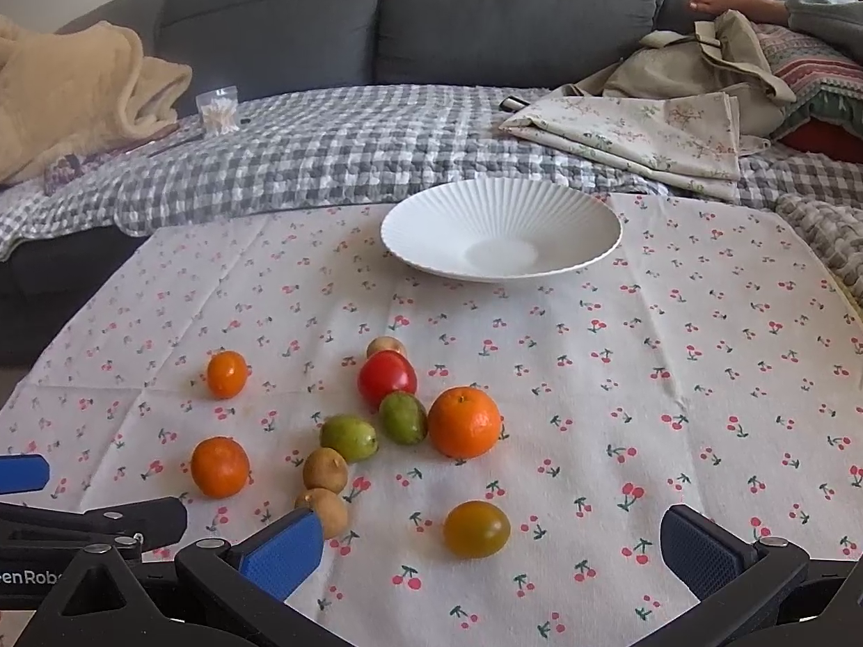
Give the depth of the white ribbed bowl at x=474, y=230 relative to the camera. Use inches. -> About 19.5 inches
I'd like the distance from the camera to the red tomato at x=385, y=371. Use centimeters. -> About 32.1 centimeters
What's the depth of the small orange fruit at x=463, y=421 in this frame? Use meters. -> About 0.285 meters
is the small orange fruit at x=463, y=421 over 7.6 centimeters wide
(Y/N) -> N
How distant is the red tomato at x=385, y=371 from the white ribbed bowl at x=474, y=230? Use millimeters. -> About 232 millimeters
